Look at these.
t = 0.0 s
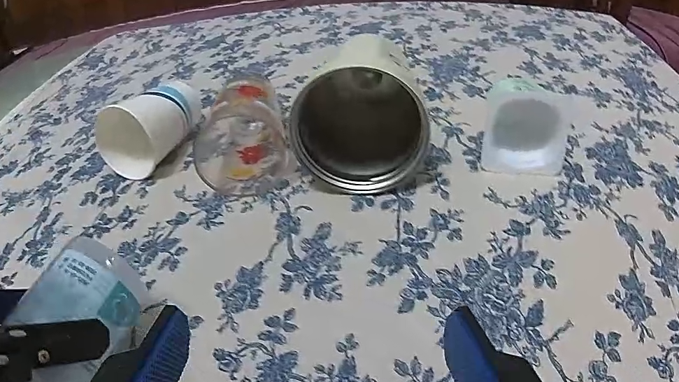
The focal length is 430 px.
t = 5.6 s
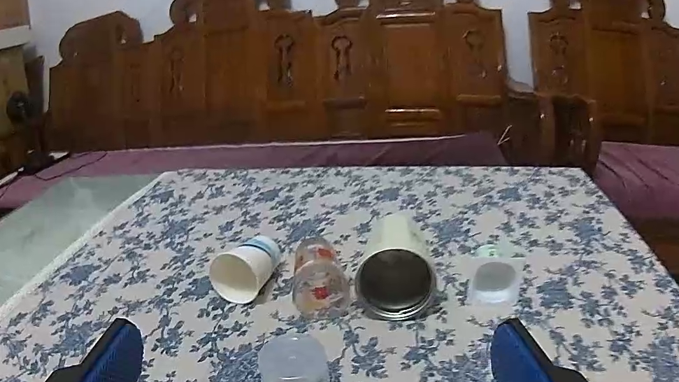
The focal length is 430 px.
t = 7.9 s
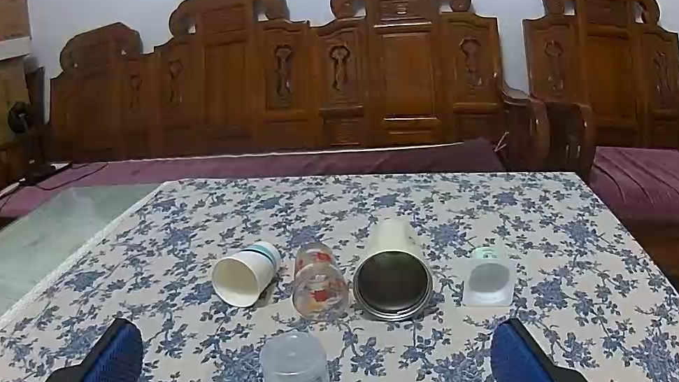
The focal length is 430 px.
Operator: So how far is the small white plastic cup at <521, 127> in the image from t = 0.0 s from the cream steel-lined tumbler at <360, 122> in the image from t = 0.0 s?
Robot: 4.5 inches.
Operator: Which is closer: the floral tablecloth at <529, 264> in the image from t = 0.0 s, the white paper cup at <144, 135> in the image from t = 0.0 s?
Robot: The floral tablecloth.
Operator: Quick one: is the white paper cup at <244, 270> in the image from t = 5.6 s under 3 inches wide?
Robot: Yes.
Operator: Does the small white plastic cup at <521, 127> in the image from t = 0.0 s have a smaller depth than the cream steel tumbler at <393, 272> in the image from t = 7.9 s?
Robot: Yes.
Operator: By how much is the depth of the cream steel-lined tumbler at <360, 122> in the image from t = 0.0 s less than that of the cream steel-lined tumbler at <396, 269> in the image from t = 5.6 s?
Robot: 7.5 inches.
